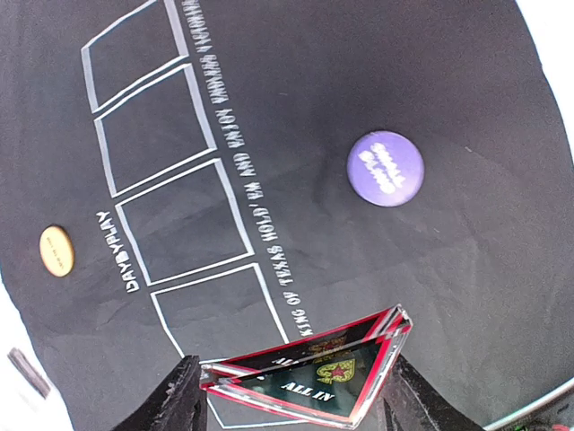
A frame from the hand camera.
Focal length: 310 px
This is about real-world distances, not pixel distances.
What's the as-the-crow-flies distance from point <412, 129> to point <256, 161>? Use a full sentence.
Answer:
In the real scene, point <412, 129> and point <256, 161> are separated by 105 mm, point to point.
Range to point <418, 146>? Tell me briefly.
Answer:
The distance between the lens and point <418, 146> is 183 mm.
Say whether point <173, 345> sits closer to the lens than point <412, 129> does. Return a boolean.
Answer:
false
